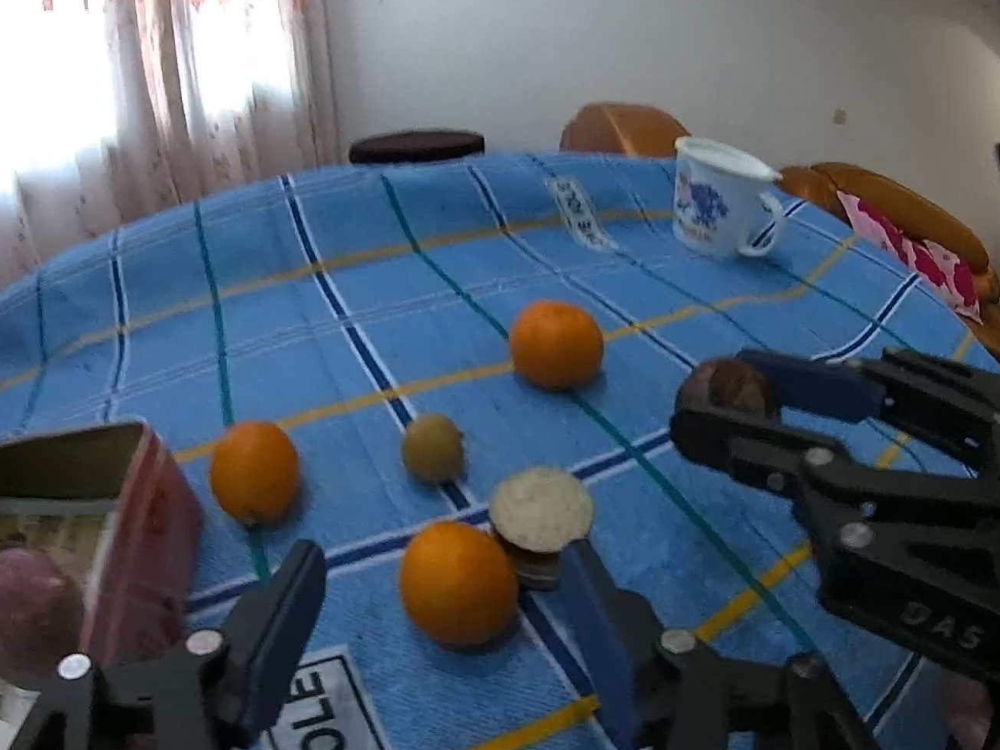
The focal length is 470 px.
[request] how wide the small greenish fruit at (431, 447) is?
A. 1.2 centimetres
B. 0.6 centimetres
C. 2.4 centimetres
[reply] C
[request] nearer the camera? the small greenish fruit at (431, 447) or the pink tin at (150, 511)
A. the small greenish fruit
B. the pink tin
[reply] B
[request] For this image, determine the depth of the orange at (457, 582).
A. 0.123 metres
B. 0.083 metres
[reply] A
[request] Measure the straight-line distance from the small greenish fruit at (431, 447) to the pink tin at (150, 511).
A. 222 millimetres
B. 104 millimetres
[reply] B
